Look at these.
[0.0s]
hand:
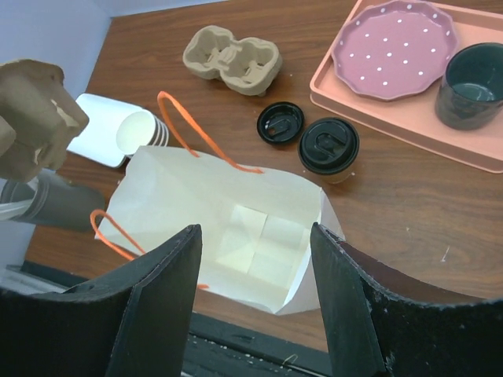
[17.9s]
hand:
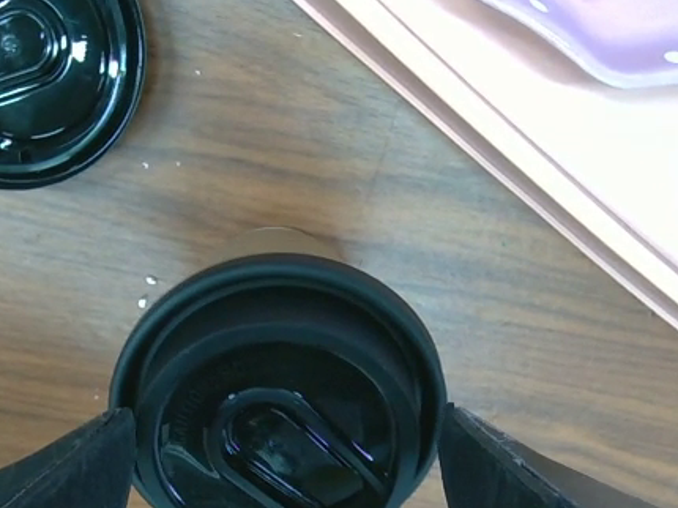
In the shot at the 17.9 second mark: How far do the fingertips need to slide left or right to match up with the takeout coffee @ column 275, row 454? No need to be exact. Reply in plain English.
In the left-right direction, the takeout coffee @ column 275, row 454 is displaced from the claw by 2 millimetres left.
